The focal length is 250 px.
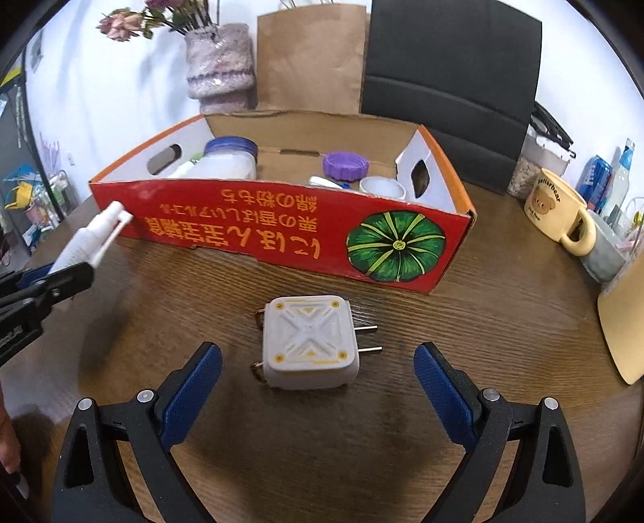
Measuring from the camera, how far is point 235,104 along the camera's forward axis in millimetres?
363

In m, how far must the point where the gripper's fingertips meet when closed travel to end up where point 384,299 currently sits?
0.057

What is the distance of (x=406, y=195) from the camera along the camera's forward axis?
0.220 meters

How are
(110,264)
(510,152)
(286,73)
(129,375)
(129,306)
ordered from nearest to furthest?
(129,375) → (129,306) → (110,264) → (510,152) → (286,73)

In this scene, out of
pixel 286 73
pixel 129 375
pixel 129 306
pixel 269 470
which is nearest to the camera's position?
pixel 269 470

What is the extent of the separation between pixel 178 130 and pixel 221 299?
0.870 feet

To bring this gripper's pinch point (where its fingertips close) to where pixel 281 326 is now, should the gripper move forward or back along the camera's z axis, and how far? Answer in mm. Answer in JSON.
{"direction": "back", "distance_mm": 20}

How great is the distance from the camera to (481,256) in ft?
0.643

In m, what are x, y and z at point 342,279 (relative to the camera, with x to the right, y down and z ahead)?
(0.017, 0.005, 0.171)

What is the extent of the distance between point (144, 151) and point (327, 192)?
25.1cm

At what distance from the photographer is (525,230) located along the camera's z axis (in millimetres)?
236

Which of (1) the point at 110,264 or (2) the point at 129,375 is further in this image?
(1) the point at 110,264

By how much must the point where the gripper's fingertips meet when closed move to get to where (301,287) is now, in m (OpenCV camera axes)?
(-0.012, -0.027, 0.037)

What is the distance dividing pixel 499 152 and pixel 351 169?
9.29 inches

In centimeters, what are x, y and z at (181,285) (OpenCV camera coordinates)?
(-10.1, 1.0, 16.3)

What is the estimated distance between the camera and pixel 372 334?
14.3 centimetres

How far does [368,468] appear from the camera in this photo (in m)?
0.091

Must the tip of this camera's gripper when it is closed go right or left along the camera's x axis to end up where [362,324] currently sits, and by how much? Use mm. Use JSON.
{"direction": "right", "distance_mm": 26}

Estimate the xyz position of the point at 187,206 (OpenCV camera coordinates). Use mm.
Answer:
(-90, -45, 148)

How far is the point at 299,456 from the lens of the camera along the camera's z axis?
0.095 metres

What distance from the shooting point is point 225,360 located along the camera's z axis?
5.03 inches

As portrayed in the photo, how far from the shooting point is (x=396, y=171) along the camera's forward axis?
0.978 feet

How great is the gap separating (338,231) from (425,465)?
0.456 ft

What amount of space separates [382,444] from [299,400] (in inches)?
1.93

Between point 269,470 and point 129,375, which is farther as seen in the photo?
point 129,375

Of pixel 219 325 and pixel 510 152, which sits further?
pixel 510 152
